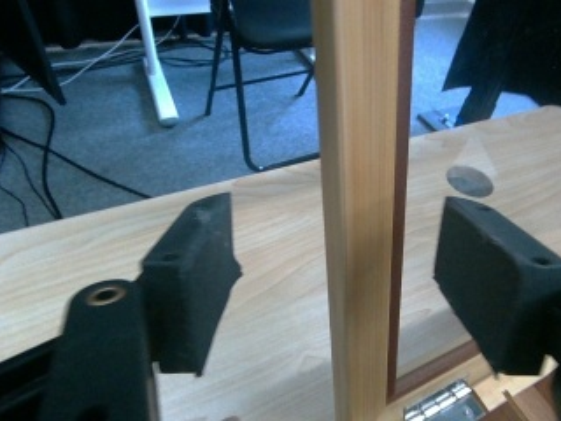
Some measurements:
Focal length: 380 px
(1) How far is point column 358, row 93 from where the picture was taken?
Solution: I'd say 9.3 cm.
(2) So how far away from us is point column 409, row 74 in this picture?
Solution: It's roughly 9.7 cm from the lens.
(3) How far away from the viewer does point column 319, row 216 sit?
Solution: 34.6 cm, roughly.
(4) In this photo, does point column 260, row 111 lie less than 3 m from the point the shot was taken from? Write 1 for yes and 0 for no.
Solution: 1
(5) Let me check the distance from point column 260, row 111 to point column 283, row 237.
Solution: Estimated: 122.1 cm.
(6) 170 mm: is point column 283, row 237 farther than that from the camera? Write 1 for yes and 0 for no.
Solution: 1
